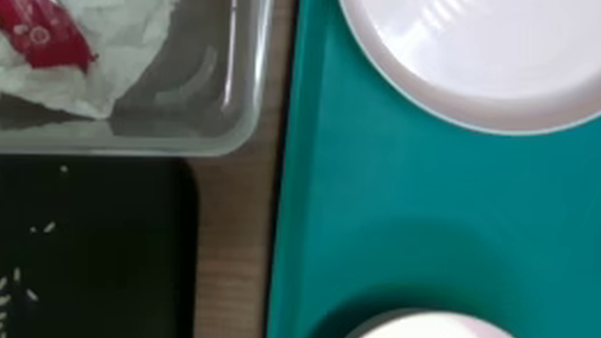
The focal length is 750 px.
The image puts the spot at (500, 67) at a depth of 39.4 centimeters.
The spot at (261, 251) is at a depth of 39.8 centimeters.
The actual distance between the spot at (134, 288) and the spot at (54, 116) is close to 9.9 centimeters.
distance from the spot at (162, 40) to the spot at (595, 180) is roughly 23.9 centimeters
